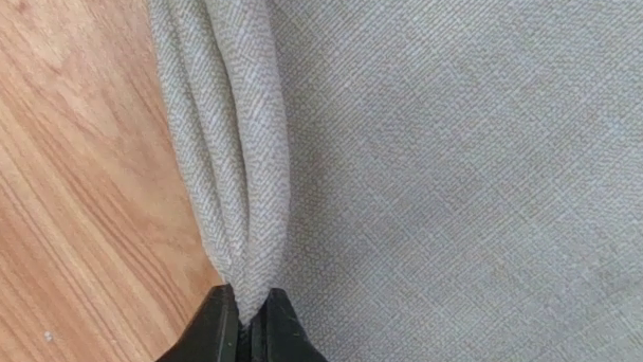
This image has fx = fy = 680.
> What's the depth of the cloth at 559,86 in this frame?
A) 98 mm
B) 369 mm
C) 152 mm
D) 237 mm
C
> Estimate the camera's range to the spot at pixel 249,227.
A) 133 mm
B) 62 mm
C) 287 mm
A
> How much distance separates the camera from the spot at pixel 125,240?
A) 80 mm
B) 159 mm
B
